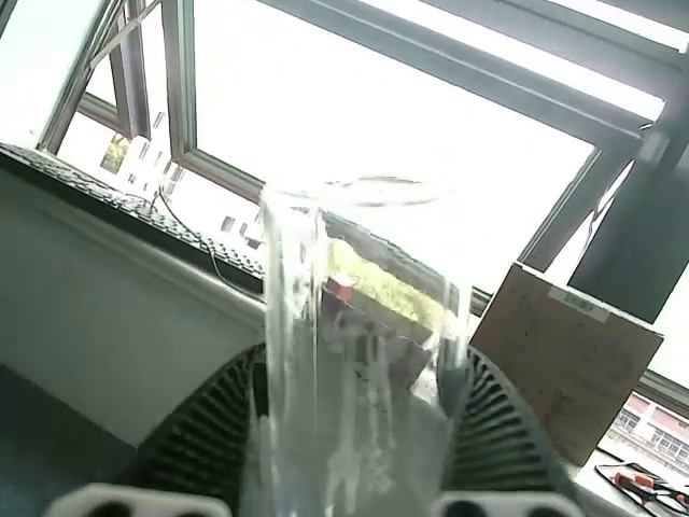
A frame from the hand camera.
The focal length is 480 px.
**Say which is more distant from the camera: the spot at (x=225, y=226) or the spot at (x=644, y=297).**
In this photo, of the spot at (x=225, y=226) and the spot at (x=644, y=297), the more distant one is the spot at (x=225, y=226).

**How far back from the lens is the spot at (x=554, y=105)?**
The spot at (x=554, y=105) sits 69.9 centimeters from the camera.

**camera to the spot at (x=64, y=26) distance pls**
The spot at (x=64, y=26) appears at a camera distance of 67.9 centimeters.

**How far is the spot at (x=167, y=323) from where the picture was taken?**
In camera coordinates, the spot at (x=167, y=323) has a depth of 64.1 centimeters.

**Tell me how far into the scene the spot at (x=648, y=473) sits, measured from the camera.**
The distance between the lens and the spot at (x=648, y=473) is 62.5 centimeters.

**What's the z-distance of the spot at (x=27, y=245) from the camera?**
The spot at (x=27, y=245) lies at roughly 67.3 centimeters from the camera.

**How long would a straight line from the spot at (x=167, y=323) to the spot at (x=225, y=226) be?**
distance from the spot at (x=167, y=323) to the spot at (x=225, y=226) is roughly 31.1 centimeters

